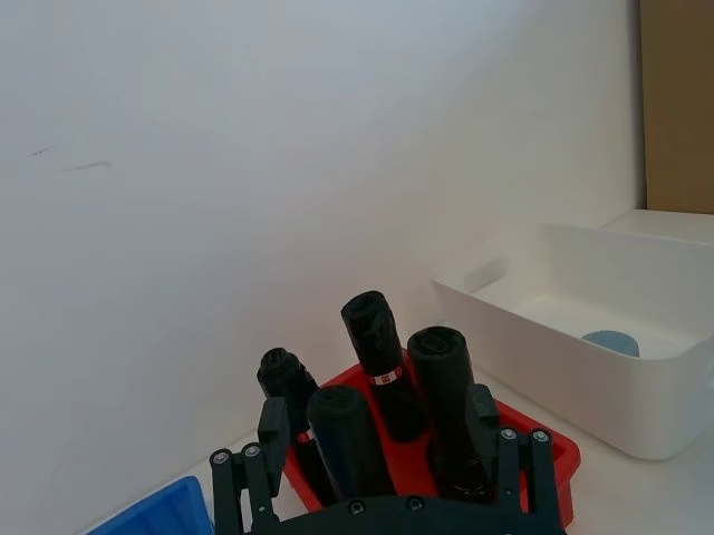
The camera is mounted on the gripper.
distance camera to pixel (421, 368) (meters): 0.31
pixel (128, 236) camera range (meters): 0.44
3D dist pixel (128, 236) to pixel (327, 449) (meters): 0.30
nearer to lens (pixel (658, 180) / pixel (327, 449)): pixel (327, 449)
estimated depth of pixel (260, 404) (meters): 0.54
pixel (479, 152) depth from viewpoint (meters): 0.64
Euclidean pixel (421, 368)–pixel (479, 152) (meters): 0.43
